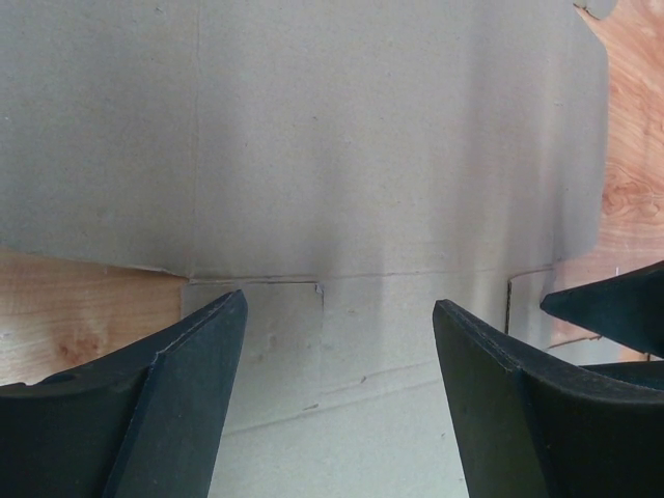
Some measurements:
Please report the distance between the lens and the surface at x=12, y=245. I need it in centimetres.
11.5 centimetres.

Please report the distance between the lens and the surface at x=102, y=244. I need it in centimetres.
12.7 centimetres.

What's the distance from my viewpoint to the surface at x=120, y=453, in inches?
2.7 inches.

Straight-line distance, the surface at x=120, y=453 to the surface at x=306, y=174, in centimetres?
12.2 centimetres.

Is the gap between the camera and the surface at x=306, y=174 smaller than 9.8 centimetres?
No.

